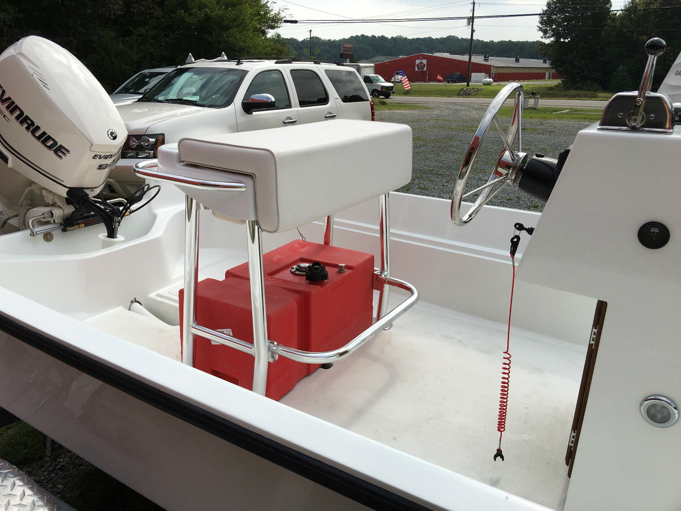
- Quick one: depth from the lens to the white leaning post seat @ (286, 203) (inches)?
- 71 in
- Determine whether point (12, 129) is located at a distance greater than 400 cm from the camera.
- nope
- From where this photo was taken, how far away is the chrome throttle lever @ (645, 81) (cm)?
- 151 cm
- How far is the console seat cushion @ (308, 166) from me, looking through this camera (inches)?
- 73 in
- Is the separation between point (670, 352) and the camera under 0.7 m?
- nope
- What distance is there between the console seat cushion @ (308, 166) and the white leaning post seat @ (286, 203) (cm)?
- 12 cm
